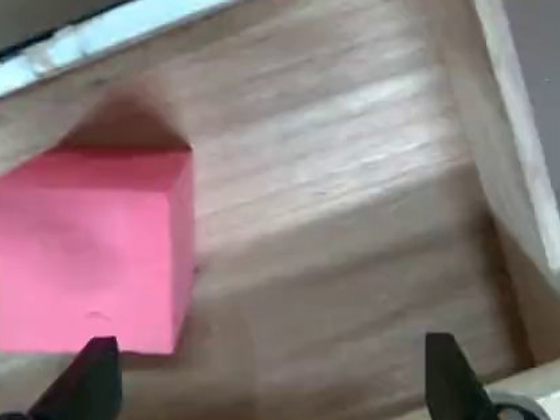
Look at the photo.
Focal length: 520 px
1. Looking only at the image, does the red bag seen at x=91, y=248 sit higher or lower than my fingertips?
The red bag seen at x=91, y=248 is higher in the image.
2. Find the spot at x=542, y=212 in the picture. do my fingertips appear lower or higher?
In the picture, the fingertips appear lower than the spot at x=542, y=212.
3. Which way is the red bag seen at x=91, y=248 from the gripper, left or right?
To grasp the red bag seen at x=91, y=248, the jaws have to slide left.
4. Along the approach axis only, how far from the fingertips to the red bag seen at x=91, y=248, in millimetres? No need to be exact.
The fingertips would draw even with the red bag seen at x=91, y=248 after a forward move of 12 millimetres.
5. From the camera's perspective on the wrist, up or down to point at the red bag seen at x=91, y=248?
Per the wrist feed, pointing the jaws at the red bag seen at x=91, y=248 needs a move up.
